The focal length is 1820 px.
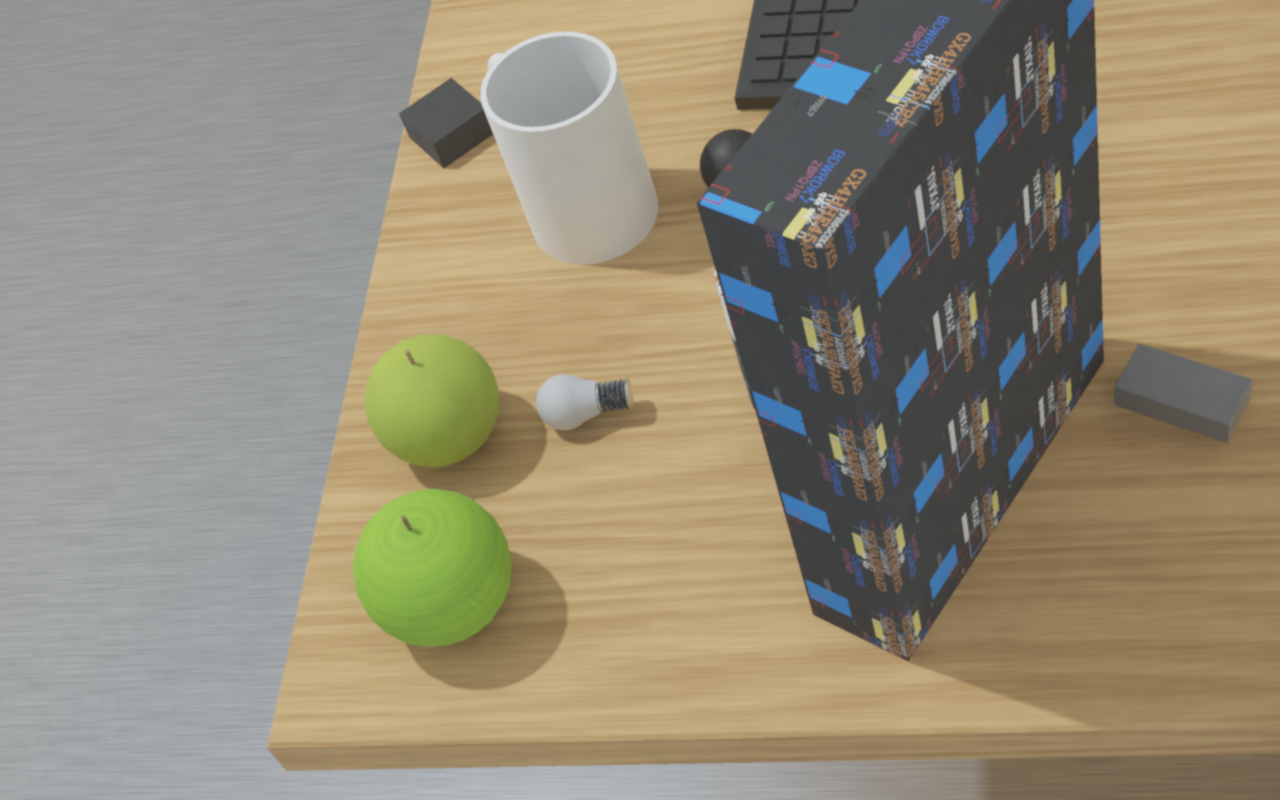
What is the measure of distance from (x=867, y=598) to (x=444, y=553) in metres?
0.20

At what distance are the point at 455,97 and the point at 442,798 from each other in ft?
2.68

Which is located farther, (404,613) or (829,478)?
(404,613)

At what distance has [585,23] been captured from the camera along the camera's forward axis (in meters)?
1.16

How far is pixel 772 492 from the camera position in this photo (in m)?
0.91

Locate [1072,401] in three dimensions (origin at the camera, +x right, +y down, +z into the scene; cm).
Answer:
(21.3, 0.1, 89.7)

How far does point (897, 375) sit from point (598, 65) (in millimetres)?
360

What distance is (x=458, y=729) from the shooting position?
2.855 feet

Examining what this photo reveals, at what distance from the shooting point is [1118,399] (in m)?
0.89

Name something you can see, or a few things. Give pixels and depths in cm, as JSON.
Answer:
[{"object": "mug", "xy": [576, 159], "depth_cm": 96.7}]

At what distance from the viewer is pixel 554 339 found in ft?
3.29

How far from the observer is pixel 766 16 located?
1.10m

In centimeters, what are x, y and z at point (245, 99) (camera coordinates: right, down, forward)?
(-51.4, -39.1, 237.1)

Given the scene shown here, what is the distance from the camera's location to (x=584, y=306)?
101.3 cm

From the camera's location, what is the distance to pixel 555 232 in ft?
3.33

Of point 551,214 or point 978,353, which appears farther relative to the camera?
point 551,214

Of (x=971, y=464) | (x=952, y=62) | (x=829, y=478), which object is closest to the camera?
(x=952, y=62)

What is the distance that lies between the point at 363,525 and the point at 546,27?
1.235 ft
